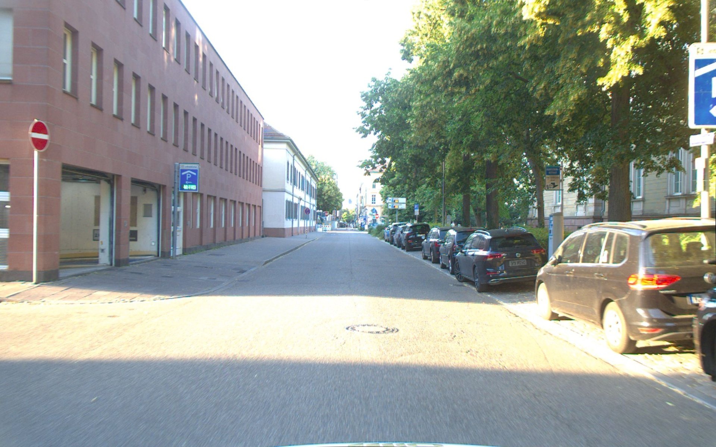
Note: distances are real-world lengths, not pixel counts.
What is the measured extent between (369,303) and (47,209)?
279 inches

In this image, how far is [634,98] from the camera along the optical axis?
55.3 ft

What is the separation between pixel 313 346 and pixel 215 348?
45.7 inches

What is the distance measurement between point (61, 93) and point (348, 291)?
754 centimetres

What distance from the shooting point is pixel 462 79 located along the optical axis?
15304mm

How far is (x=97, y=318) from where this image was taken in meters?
9.19

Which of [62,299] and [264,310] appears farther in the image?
[62,299]

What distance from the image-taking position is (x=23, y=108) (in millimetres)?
12530

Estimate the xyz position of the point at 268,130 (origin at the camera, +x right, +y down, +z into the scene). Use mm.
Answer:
(-8631, -7723, 54374)

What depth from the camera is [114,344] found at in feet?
24.0

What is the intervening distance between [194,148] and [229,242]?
9332 millimetres

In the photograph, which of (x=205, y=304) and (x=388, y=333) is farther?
(x=205, y=304)

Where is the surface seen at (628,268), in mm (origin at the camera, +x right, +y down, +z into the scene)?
(3313, 575, 7549)

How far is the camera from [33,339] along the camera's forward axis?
24.6 feet

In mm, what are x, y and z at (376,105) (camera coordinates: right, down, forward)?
(645, -5798, 31892)

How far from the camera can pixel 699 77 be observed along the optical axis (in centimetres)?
1117

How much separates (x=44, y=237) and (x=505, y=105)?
43.0ft

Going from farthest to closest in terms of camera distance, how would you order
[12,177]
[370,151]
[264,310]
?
[370,151], [12,177], [264,310]

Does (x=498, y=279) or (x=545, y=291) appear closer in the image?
(x=545, y=291)

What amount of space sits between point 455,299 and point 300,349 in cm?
647

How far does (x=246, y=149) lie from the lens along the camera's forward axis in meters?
40.2

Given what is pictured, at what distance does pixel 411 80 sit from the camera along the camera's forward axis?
1696cm

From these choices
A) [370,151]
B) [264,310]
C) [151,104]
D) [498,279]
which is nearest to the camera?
[264,310]
